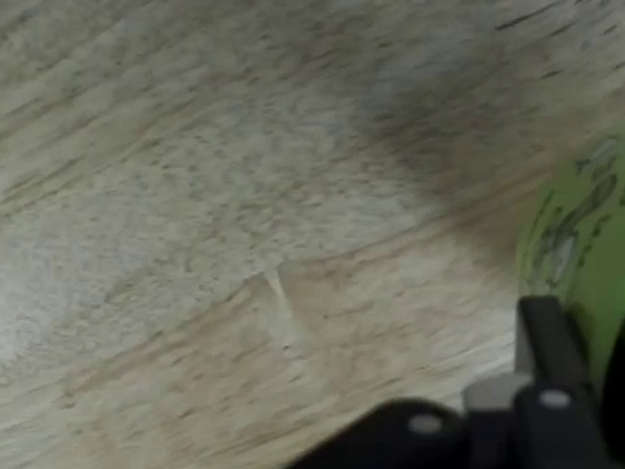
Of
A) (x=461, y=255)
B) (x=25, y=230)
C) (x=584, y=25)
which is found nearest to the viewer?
(x=584, y=25)

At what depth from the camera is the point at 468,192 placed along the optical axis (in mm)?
290

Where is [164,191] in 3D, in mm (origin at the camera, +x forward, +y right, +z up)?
(306, -47, 14)

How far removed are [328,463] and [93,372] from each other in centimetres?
22.7

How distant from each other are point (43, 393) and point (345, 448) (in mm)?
237

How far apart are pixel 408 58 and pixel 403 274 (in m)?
0.069

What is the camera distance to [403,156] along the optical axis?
0.291 meters

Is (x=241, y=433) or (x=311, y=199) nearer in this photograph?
(x=311, y=199)

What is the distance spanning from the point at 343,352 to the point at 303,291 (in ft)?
0.081

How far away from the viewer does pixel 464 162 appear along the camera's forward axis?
0.288 meters

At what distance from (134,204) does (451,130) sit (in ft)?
0.346

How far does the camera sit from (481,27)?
0.277m

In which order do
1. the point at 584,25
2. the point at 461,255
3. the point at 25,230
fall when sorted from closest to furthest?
the point at 584,25, the point at 461,255, the point at 25,230

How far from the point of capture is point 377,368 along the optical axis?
309 mm

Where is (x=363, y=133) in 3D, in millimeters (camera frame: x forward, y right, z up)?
(291, 16, 32)

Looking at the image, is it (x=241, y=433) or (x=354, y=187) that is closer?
(x=354, y=187)

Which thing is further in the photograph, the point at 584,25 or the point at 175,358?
the point at 175,358

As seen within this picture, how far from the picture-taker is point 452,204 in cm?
29.1

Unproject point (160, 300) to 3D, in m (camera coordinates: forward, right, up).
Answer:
(0.315, -0.050, -0.022)

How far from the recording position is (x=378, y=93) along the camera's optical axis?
287mm

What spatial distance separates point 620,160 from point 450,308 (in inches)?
5.00

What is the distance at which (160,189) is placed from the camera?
30.6cm

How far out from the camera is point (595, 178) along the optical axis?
18.6 cm
